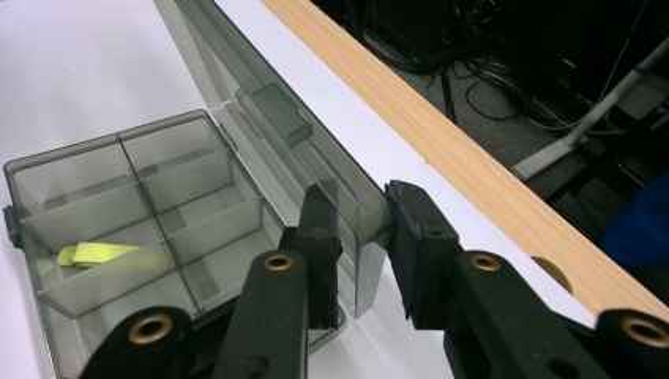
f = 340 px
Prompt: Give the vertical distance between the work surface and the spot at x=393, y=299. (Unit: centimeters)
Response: About 0.0 cm.

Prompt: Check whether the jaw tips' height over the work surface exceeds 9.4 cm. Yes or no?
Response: Yes.

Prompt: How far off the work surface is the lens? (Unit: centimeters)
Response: About 23.3 cm.

